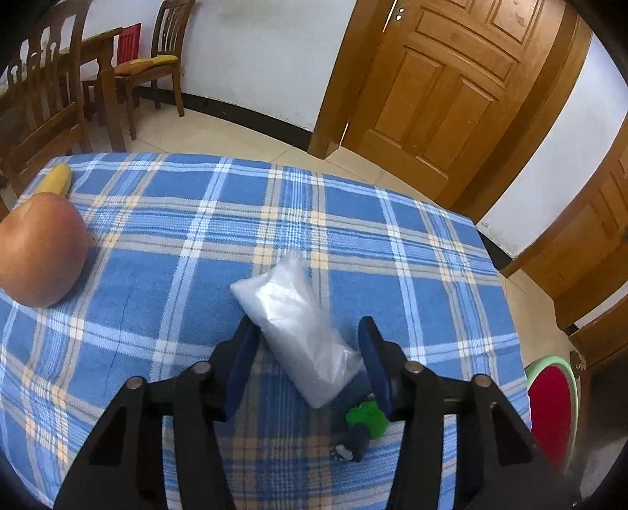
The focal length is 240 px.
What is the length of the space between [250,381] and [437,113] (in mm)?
1364

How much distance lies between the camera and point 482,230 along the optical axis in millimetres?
1047

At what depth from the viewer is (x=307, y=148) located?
4.053ft

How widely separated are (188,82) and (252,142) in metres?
0.752

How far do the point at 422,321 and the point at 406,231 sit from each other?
86mm

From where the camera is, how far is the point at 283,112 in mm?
1134

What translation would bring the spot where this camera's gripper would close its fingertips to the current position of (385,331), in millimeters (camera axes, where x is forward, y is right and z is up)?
(13, 47, -10)

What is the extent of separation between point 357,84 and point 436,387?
4.292 feet

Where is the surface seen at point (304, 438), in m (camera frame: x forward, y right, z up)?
(0.097, -0.003, -0.090)

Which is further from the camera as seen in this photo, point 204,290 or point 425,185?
point 425,185

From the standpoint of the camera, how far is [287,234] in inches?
6.52

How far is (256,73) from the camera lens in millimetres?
1002

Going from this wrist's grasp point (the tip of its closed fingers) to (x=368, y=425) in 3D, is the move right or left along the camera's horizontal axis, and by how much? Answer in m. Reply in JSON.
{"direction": "right", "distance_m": 0.027}

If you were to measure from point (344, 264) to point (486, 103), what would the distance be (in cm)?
129.4

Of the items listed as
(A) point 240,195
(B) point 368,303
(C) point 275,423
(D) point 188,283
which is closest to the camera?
(C) point 275,423

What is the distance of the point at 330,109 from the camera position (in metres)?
1.010

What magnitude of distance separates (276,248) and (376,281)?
0.072 m

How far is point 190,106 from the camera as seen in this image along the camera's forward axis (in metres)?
1.313

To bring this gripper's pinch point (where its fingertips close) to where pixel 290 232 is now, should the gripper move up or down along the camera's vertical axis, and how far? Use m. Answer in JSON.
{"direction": "up", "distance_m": 0.054}

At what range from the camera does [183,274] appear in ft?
0.428

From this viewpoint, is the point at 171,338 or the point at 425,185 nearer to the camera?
the point at 171,338

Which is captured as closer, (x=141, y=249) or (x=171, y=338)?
(x=171, y=338)

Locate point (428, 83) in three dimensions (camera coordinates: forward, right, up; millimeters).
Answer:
(868, 591, 888)

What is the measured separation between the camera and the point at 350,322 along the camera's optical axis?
0.141m

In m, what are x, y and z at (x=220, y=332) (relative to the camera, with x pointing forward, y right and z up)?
(0.118, -0.048, -0.039)

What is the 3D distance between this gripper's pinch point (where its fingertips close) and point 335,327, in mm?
17

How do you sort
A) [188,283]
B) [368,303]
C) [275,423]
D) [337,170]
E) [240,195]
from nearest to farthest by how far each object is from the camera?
1. [275,423]
2. [188,283]
3. [368,303]
4. [240,195]
5. [337,170]
